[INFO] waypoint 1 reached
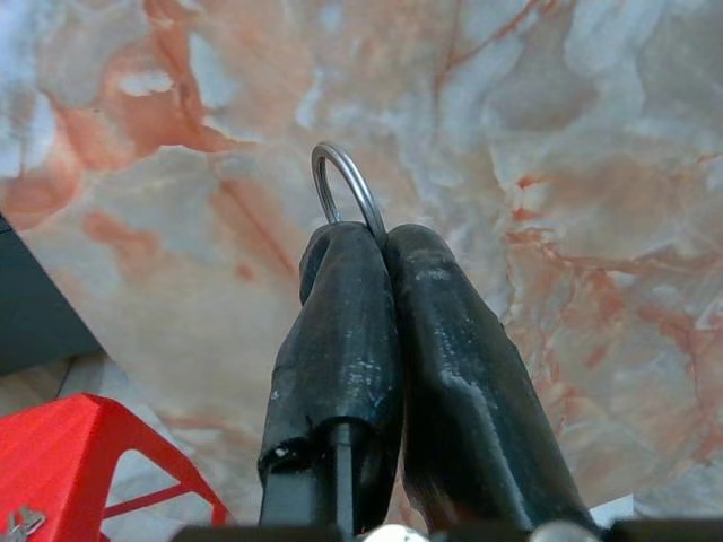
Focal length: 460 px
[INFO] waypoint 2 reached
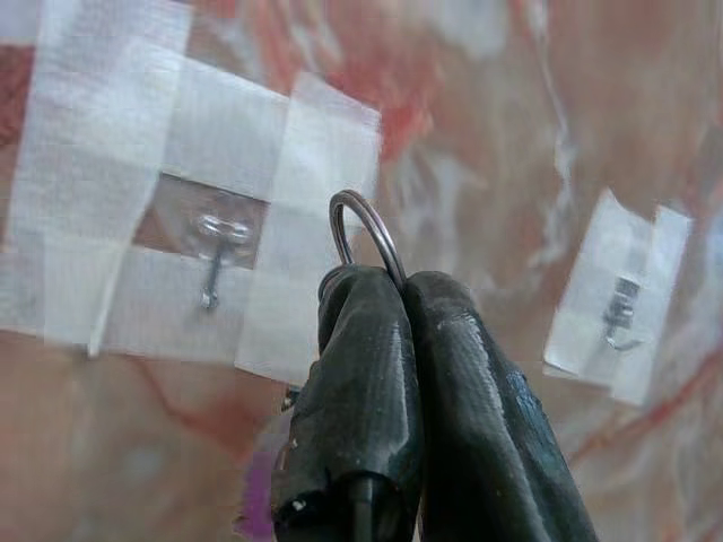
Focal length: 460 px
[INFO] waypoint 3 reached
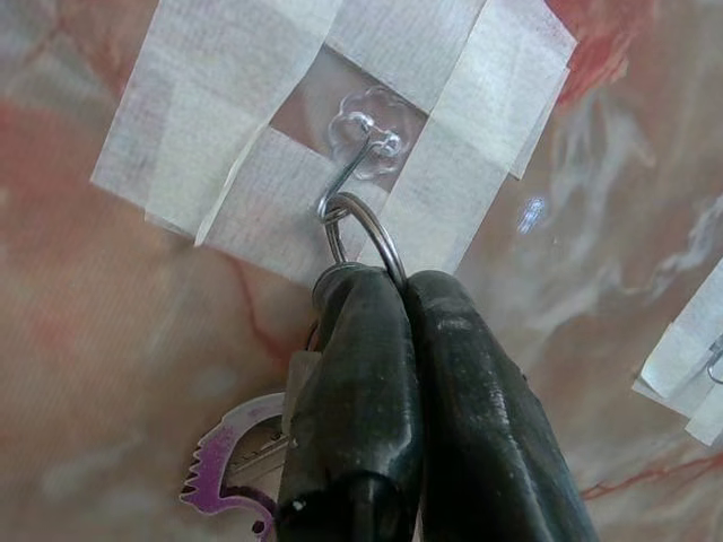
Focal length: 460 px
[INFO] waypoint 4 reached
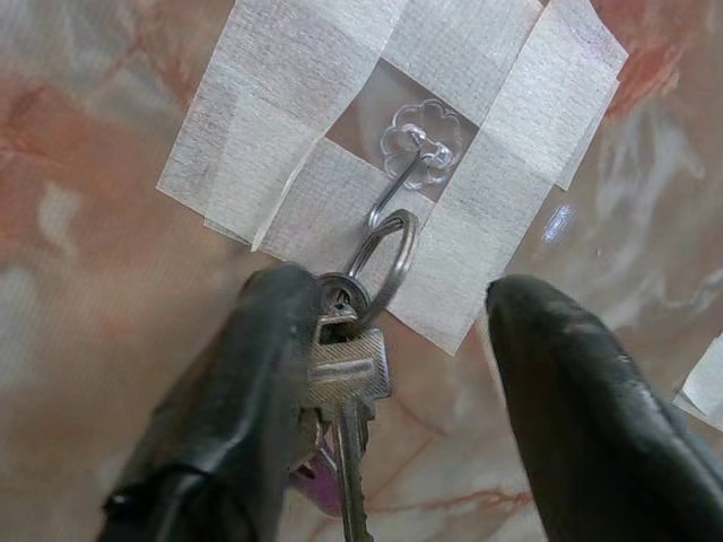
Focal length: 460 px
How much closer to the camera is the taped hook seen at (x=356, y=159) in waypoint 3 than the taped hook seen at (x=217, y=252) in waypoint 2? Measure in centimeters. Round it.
3
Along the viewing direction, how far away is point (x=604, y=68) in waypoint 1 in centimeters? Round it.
26
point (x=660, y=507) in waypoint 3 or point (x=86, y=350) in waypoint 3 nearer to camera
point (x=86, y=350) in waypoint 3
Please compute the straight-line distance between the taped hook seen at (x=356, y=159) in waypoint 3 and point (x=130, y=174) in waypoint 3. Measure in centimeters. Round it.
5
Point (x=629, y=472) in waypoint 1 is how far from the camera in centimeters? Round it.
48
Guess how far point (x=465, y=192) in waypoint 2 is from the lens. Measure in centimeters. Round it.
19
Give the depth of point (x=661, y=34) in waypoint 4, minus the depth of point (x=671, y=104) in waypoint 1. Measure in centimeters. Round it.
-14
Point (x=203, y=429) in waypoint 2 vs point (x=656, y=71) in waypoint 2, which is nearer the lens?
point (x=203, y=429) in waypoint 2
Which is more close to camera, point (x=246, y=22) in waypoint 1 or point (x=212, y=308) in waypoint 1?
point (x=246, y=22) in waypoint 1
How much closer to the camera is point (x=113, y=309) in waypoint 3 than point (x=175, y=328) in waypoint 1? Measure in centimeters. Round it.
18
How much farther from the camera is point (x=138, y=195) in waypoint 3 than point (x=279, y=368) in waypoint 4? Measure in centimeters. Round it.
4
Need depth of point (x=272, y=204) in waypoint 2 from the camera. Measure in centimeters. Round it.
15
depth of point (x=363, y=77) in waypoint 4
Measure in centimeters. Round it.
11
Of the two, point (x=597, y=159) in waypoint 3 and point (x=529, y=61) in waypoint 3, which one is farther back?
point (x=597, y=159) in waypoint 3
